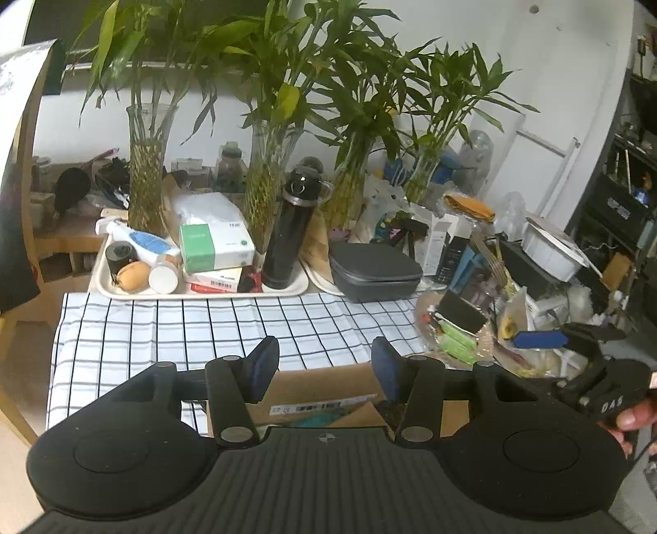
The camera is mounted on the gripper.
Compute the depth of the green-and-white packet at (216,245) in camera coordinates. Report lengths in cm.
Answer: About 52.6cm.
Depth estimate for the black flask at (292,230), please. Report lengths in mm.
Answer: Depth: 551mm.
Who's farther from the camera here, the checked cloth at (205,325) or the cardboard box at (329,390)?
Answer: The checked cloth is farther.
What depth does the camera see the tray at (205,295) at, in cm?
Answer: It's 52.0cm away.
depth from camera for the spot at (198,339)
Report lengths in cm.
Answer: It's roughly 45.4cm from the lens.
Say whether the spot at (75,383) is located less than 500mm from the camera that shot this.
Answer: yes
